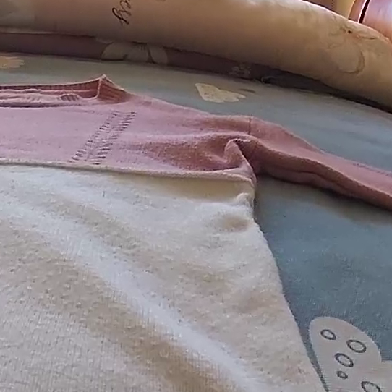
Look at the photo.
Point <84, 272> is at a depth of 22cm.
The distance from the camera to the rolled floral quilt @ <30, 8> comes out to 94cm.
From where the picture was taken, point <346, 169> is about 47cm away.
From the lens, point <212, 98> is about 70cm away.
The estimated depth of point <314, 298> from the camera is 25cm.
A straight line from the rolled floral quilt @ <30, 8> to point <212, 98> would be 46cm long.
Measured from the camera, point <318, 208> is 36cm away.
